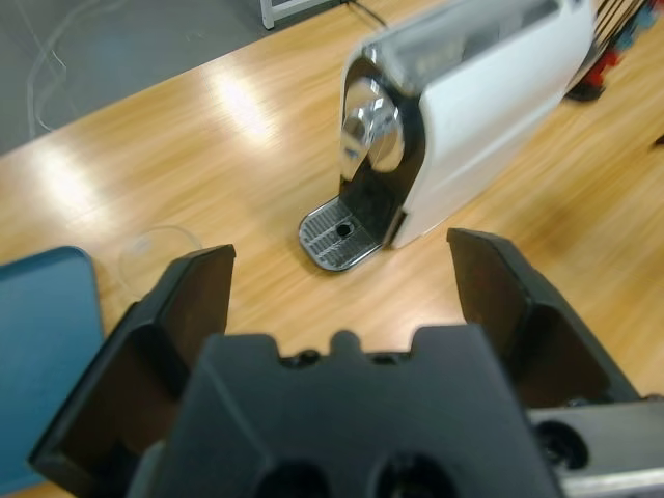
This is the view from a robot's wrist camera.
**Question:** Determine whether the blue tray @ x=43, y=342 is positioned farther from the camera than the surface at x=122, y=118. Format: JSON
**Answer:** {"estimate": false}

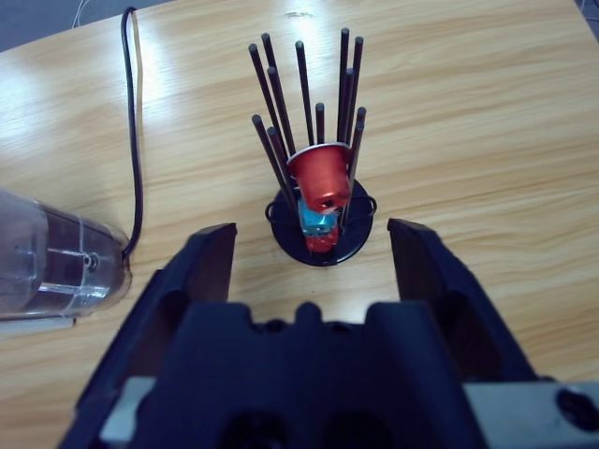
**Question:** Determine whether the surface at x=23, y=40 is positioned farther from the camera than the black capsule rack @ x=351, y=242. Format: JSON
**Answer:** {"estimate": true}

